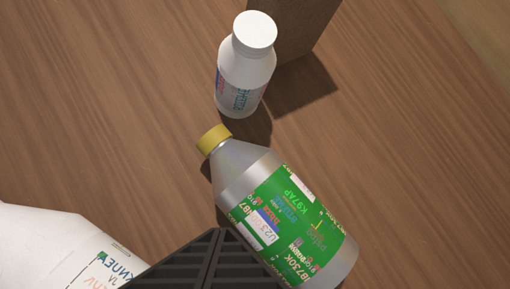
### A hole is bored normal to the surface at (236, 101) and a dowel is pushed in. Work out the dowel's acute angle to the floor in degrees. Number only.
0

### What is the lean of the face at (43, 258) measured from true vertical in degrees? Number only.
73

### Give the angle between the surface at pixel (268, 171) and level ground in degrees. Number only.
15

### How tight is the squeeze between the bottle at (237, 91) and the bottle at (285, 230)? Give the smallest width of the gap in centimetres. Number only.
2

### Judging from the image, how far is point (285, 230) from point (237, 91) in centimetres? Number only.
11

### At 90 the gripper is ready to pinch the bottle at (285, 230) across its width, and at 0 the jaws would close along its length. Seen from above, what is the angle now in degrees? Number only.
49

